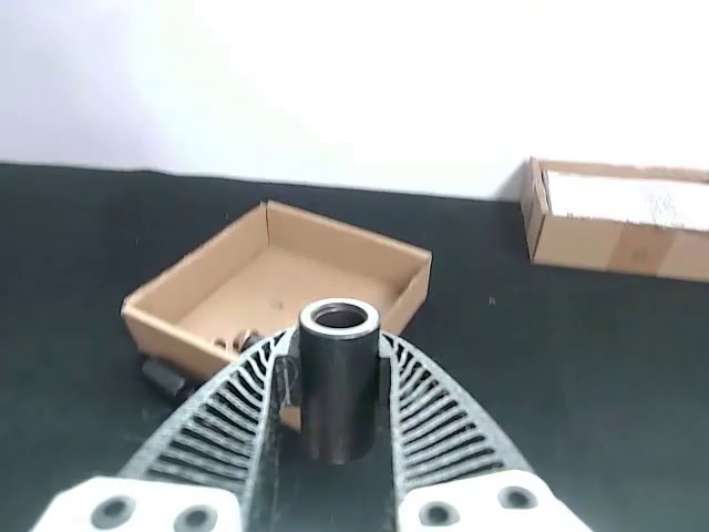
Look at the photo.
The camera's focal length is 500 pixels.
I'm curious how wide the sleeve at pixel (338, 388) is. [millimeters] 19
